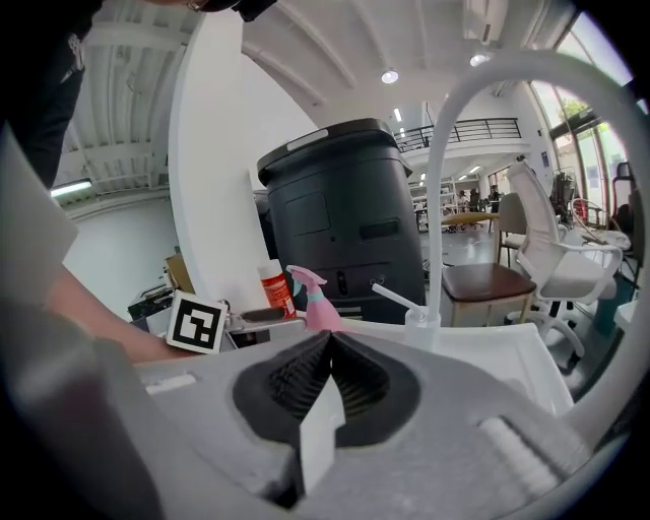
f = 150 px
(1) Looking at this photo, what's the depth of the curved white faucet at 435,193? I need it in cm. Don't use digits.
Solution: fourteen centimetres
(2) Which has more distance from the camera: the pink spray bottle at 317,304 or pixel 374,251?
Solution: pixel 374,251
(3) For my depth test, please say which of pixel 421,332 and pixel 315,255 is the farther object.
Solution: pixel 315,255
(4) Report the point-to-point distance between pixel 374,251 and the pink spray bottle at 317,304. I need it in cm. Don't use digits.
Solution: twenty-six centimetres
